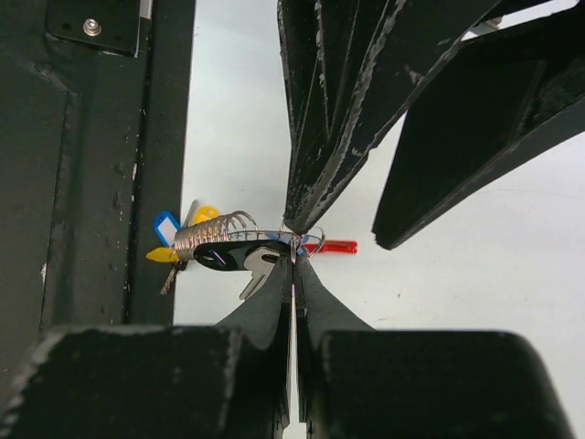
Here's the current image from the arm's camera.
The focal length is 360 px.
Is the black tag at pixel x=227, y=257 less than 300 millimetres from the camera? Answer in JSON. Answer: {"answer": true}
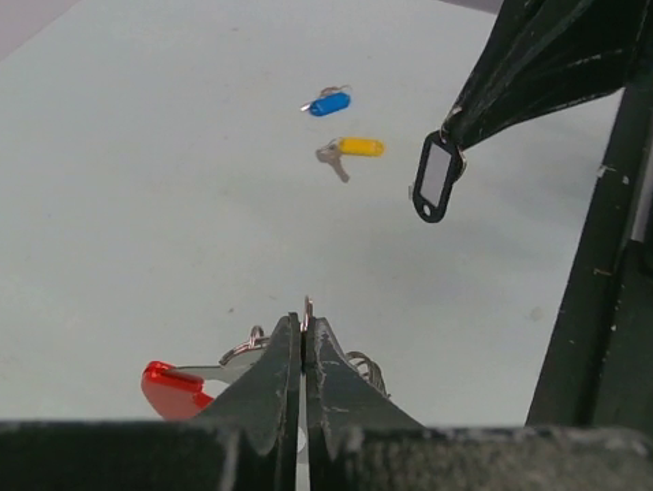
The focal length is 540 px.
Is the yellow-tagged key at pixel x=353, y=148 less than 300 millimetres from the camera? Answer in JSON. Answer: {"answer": false}
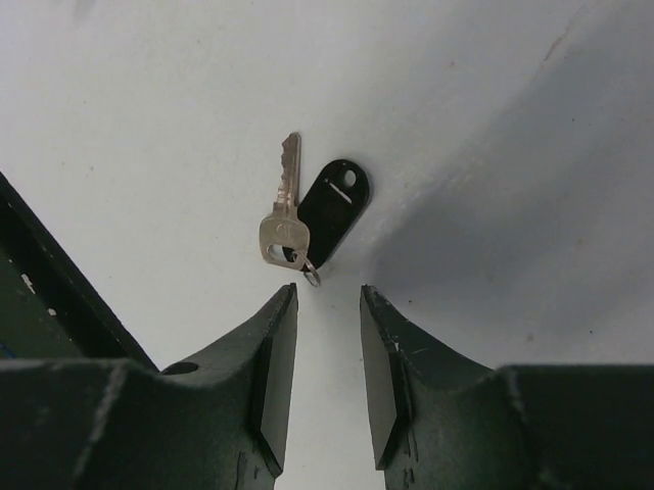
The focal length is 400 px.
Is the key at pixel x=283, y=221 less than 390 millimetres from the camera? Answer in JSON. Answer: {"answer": true}
